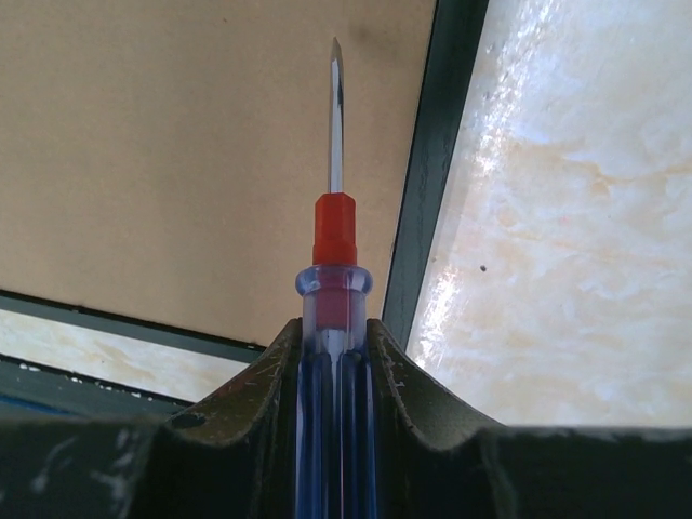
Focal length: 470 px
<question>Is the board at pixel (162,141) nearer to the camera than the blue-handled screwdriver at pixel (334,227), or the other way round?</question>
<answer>the blue-handled screwdriver</answer>
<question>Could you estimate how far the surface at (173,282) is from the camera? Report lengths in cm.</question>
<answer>approx. 27.7 cm</answer>
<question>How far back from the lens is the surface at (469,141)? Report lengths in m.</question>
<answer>approx. 0.185 m</answer>
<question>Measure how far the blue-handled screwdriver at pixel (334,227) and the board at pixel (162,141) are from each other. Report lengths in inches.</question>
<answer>approx. 4.8 in</answer>
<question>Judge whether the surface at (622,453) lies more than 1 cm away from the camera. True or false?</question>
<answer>true</answer>
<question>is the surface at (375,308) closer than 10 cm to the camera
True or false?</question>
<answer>false</answer>
